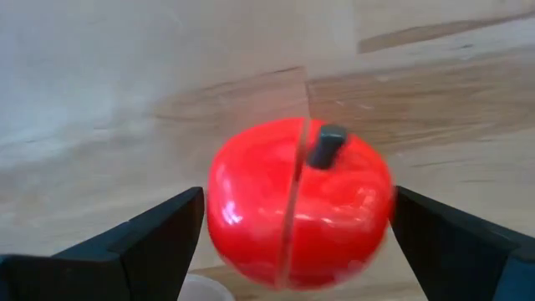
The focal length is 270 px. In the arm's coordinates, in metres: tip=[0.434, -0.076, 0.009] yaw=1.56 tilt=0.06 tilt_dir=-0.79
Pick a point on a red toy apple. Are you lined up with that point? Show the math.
Red toy apple: pixel (302, 189)
Where the gripper would land: (296, 197)
Gap right in the picture ≈ 0.000 m
Gap up in the picture ≈ 0.020 m
Picture right, in the arm's axes = (cos(yaw), sin(yaw)) = (cos(1.56), sin(1.56)) = (0.011, 1.000)
Picture up, in the arm's axes = (-sin(yaw), cos(yaw)) = (-1.000, 0.011)
Move = gap right * picture right + gap up * picture up = 0.000 * (0.011, 1.000) + 0.020 * (-1.000, 0.011) = (-0.020, 0.000) m
Target = tip + move = (0.434, -0.076) + (-0.020, 0.000) = (0.414, -0.076) m
Length of the move = sqrt((-0.020)^2 + 0.000^2) = 0.02000 m
Lined up (within 0.02 m)? 0.02000 >= 0.02, so no
